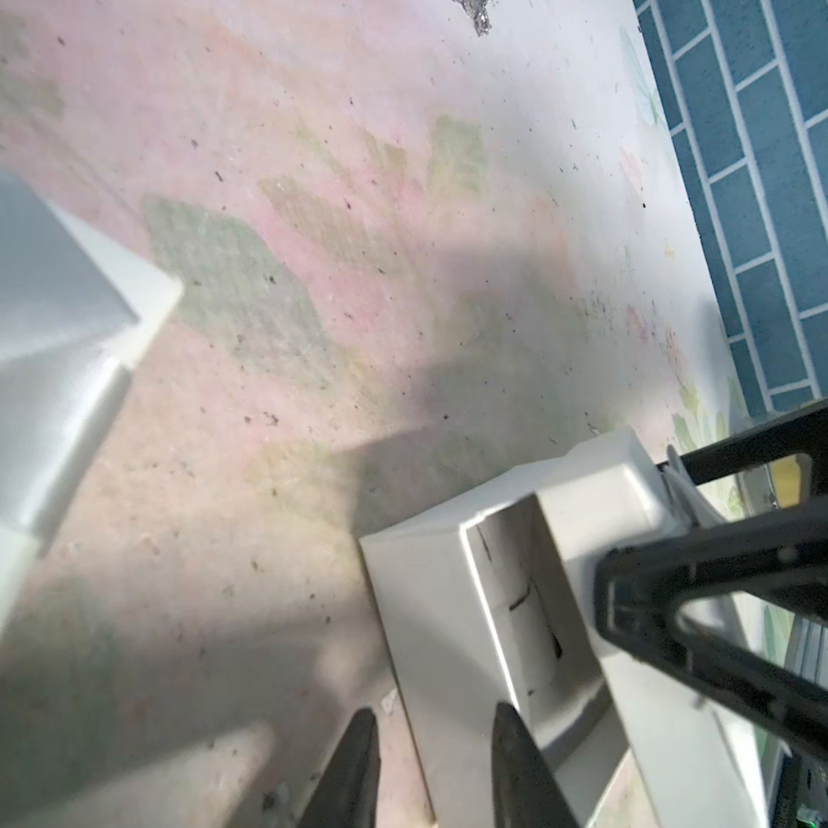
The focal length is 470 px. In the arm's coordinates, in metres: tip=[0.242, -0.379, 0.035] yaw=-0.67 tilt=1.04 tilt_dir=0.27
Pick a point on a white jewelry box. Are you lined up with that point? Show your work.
White jewelry box: at (417, 650)
Where the gripper would land if it went straight down: (377, 700)
Error right in the picture ≈ 0.004 m
Error up in the picture ≈ 0.010 m
Picture right, in the arm's axes = (cos(yaw), sin(yaw)) = (cos(-0.67), sin(-0.67)) = (0.784, -0.621)
Picture up, in the arm's axes = (-sin(yaw), cos(yaw)) = (0.621, 0.784)
Move = error right × picture right + error up × picture up = 0.004 × (0.784, -0.621) + 0.010 × (0.621, 0.784) = (0.009, 0.005) m
New position = tip + move = (0.242, -0.379) + (0.009, 0.005) = (0.251, -0.374) m
Length of the move = √(0.009² + 0.005²) = 0.010 m
Lined up (within 0.02 m)? 0.010 < 0.02, so yes
